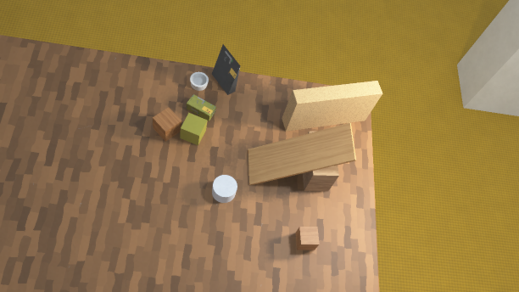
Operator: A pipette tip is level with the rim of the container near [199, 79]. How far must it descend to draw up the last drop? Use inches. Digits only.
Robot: 0.5
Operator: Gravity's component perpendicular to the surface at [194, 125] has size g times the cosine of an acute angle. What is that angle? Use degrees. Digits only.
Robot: 0
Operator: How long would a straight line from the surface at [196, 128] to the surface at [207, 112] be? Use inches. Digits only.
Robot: 2.1
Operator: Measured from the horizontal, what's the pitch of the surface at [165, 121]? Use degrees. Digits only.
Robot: 0
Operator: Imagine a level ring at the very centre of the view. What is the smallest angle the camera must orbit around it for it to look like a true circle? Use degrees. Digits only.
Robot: 30
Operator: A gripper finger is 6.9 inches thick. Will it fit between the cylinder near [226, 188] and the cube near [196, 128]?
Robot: Nope.
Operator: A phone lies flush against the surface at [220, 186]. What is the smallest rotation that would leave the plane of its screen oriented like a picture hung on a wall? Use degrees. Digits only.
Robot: 90
